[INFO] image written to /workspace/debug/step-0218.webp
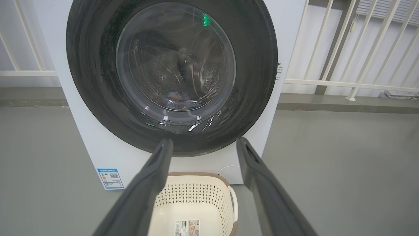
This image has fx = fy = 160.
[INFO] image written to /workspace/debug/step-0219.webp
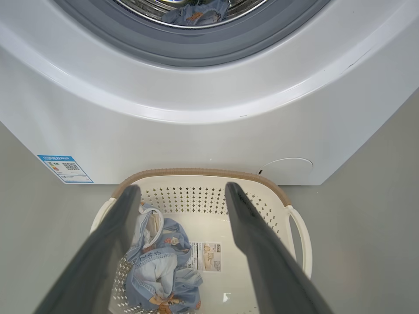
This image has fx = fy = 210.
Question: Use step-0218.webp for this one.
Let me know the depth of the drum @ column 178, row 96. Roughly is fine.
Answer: 45 centimetres.

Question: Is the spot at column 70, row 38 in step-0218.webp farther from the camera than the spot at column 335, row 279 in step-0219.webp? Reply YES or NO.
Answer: NO.

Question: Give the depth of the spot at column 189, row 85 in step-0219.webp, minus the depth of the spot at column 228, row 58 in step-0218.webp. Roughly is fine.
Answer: -12 centimetres.

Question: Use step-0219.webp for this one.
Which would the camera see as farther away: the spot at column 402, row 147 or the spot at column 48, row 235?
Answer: The spot at column 402, row 147.

